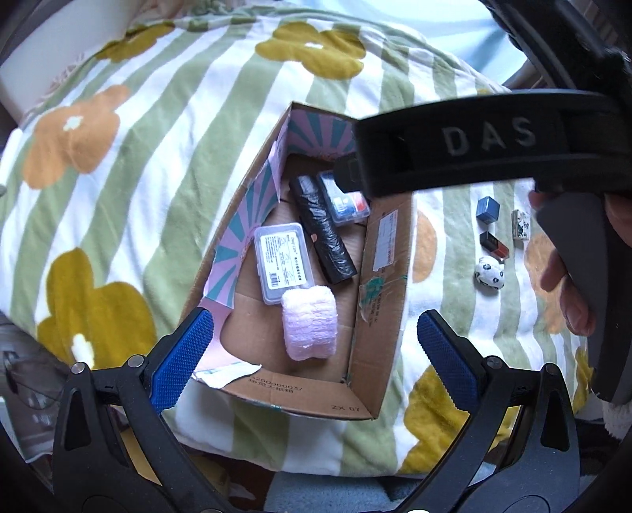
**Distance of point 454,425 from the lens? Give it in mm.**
228 millimetres

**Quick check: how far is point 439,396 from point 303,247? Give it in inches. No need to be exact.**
11 inches

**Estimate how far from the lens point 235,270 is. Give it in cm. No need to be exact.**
27 centimetres

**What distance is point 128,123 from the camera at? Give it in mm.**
313 millimetres

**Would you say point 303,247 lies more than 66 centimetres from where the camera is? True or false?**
False

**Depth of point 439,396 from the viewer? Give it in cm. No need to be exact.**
25 centimetres

